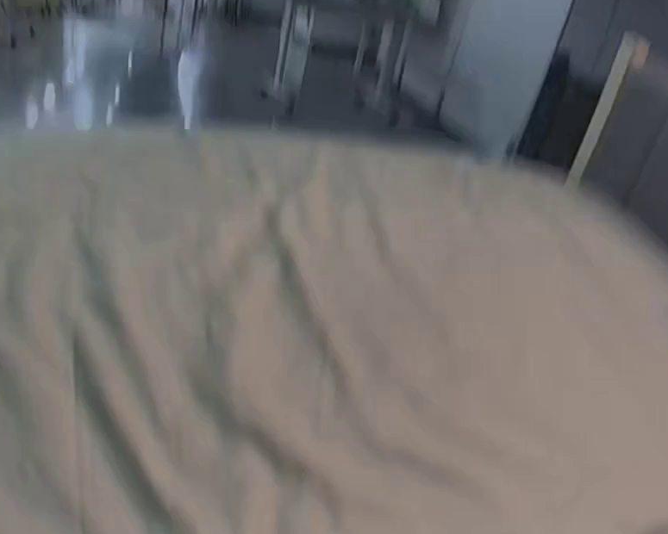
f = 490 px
[request] Does the spot at (x=346, y=239) lie beyond 10 inches of the camera? Write 1 for yes and 0 for no.
[reply] 1
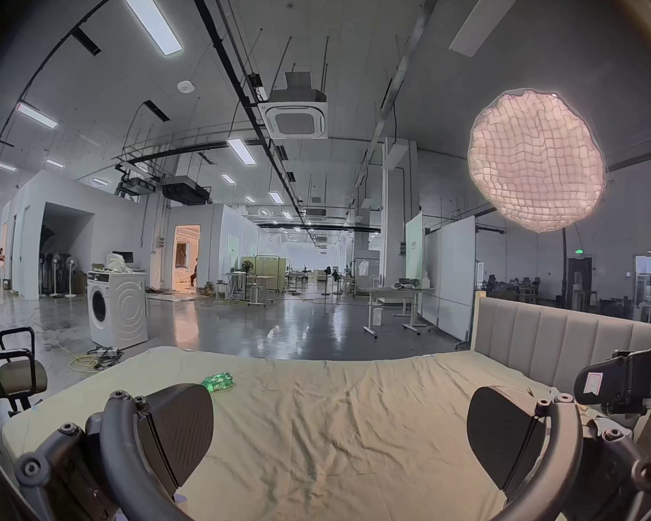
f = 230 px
[request] Does the spot at (x=254, y=371) lie beyond 80 inches of the camera? Write 1 for yes and 0 for no.
[reply] 0
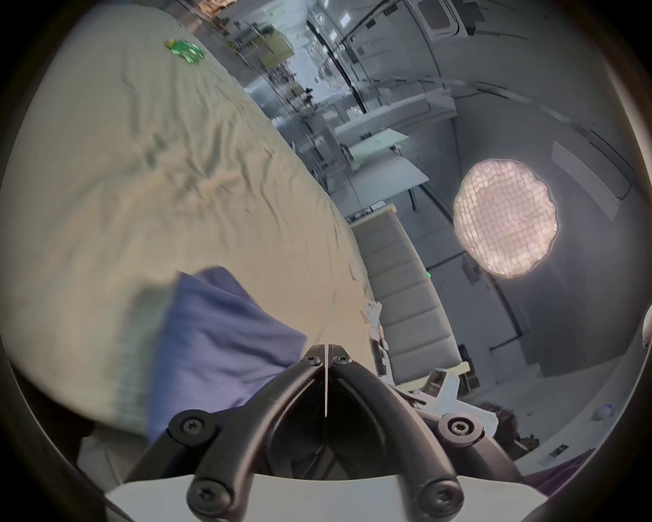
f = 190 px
[request] Does the spot at (x=383, y=112) lie beyond 90 inches of the camera? Write 1 for yes and 0 for no.
[reply] 1
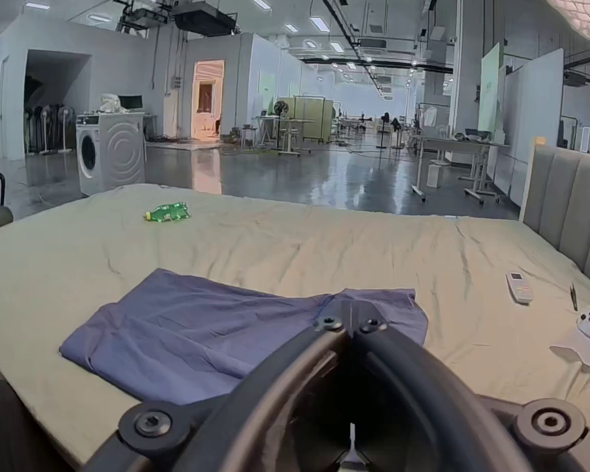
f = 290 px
[request] Does the spot at (x=454, y=208) lie beyond 80 inches of the camera? Write 1 for yes and 0 for no.
[reply] 1
